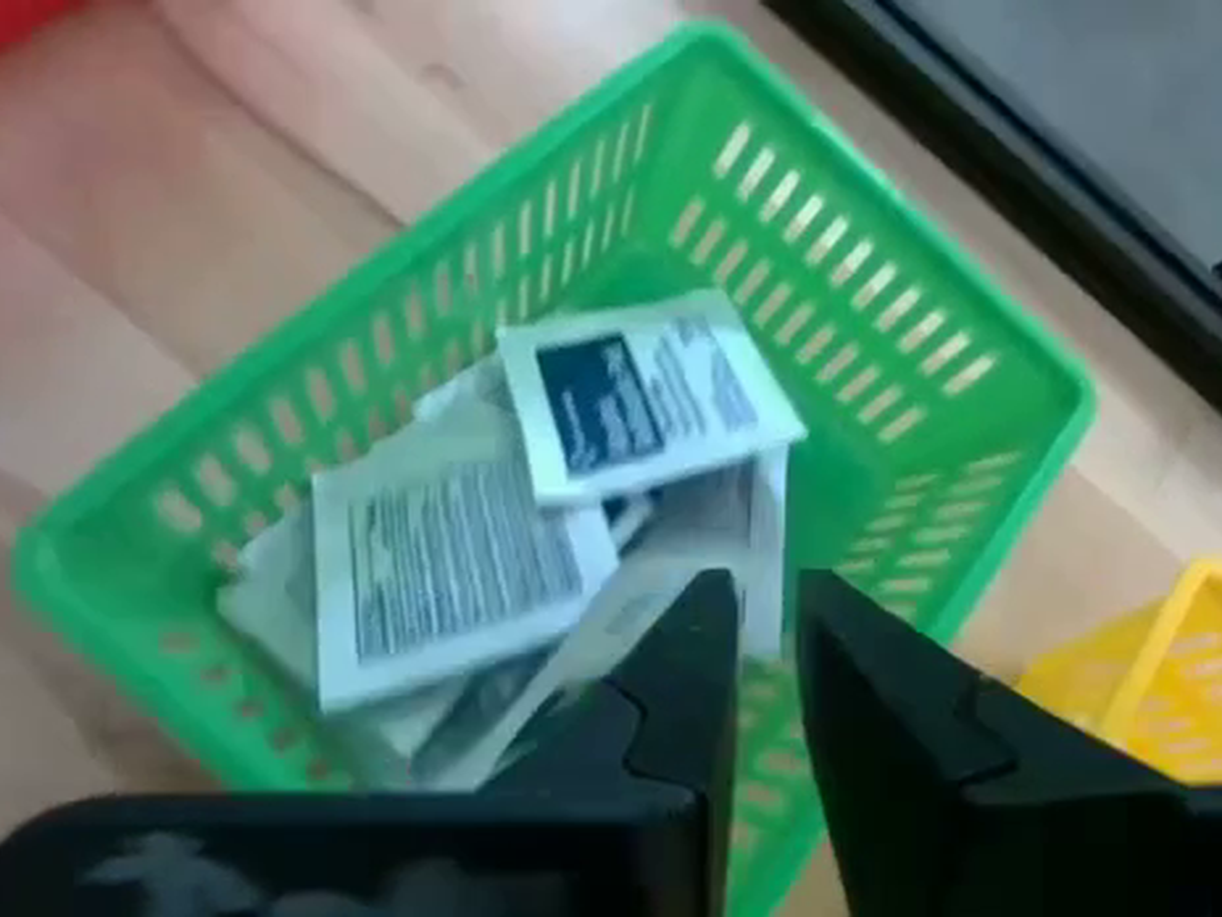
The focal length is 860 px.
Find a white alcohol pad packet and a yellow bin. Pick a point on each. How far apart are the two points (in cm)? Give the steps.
White alcohol pad packet: pixel (649, 399), depth ~ 16.7 cm
Yellow bin: pixel (1194, 683), depth ~ 18.9 cm
Offset across the image ~ 13.4 cm
Depth offset = 18.9 - 16.7 = 2.2 cm
Straight-line distance = sqrt(offset across the image**2 + depth offset**2) = sqrt(13.4**2 + 2.2**2) = 13.6 cm
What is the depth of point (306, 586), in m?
0.152
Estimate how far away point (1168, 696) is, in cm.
19.7
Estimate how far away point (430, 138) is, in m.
0.207
